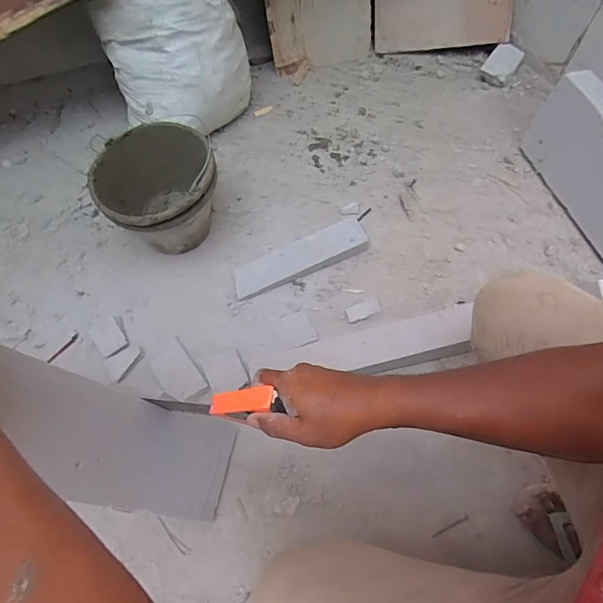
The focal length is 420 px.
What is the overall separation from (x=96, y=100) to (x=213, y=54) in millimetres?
447

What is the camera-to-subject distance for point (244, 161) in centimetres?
113.0

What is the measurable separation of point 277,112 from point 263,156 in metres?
0.177

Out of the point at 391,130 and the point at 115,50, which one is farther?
the point at 391,130

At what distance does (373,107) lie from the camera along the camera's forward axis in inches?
47.69

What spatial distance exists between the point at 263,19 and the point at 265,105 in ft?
0.767

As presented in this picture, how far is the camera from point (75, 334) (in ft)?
2.991

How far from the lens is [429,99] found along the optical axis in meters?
1.226

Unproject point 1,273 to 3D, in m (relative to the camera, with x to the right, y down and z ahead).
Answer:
(-0.706, -0.065, 0.990)

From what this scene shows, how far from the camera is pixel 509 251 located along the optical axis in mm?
968

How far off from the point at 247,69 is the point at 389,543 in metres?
1.162

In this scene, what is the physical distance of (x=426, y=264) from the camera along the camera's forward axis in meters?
0.960

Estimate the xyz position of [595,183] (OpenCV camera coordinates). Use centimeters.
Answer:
(65.6, -26.4, 93.8)

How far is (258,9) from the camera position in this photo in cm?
117.6

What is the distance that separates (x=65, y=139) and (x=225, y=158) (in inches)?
18.47

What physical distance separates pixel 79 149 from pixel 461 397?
3.990 feet

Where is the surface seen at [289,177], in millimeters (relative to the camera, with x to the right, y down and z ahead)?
(-31, -325, 1099)

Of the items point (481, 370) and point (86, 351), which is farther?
point (86, 351)

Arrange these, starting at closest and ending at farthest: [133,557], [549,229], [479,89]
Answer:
1. [133,557]
2. [549,229]
3. [479,89]

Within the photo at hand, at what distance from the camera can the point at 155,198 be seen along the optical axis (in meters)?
1.018

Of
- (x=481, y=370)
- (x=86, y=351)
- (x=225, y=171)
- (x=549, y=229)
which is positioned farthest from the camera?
(x=225, y=171)

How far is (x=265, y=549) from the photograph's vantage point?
70.7 centimetres

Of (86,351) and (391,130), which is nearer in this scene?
(86,351)
